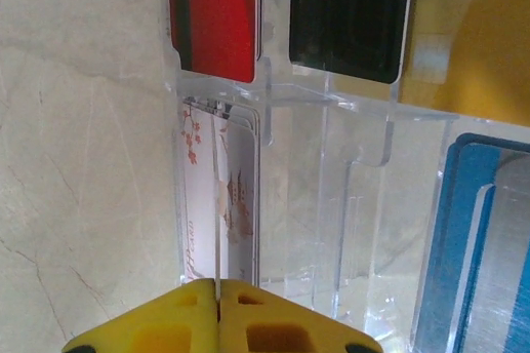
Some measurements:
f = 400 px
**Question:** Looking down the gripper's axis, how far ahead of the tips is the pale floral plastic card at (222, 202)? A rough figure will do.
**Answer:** 47mm

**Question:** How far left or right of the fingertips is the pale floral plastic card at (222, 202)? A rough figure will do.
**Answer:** right 2mm

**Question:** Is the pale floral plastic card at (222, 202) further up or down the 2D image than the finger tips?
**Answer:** up

